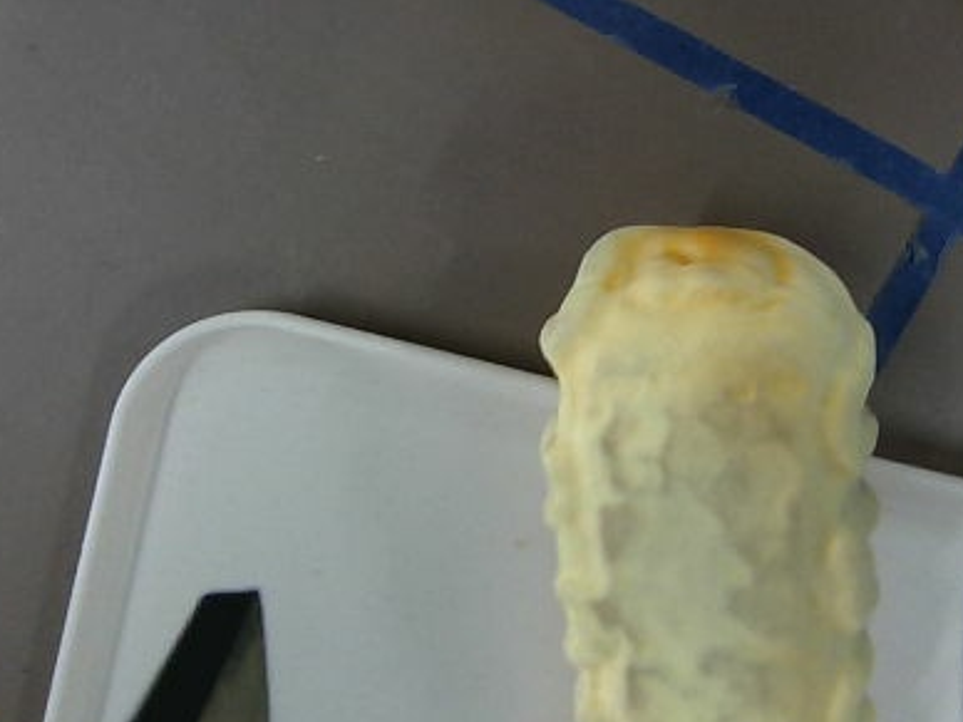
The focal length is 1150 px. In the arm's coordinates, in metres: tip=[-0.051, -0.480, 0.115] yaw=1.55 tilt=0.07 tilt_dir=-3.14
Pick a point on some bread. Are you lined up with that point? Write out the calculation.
Bread: pixel (708, 348)
Going straight down, the gripper lands at: (584, 461)
Gap right in the image ≈ 0.024 m
Gap up in the image ≈ 0.023 m
Image right, in the arm's axes = (cos(yaw), sin(yaw)) = (cos(1.55), sin(1.55)) = (0.021, 1.000)
Image up, in the arm's axes = (-sin(yaw), cos(yaw)) = (-1.000, 0.021)
Move = gap right × image right + gap up × image up = 0.024 × (0.021, 1.000) + 0.023 × (-1.000, 0.021) = (-0.022, 0.024) m
Goal = tip + move = (-0.051, -0.480) + (-0.022, 0.024) = (-0.073, -0.456) m
Distance to move = √((-0.022)² + 0.024²) = 0.033 m
Lined up (within 0.02 m)? 0.033 ≥ 0.02, so no
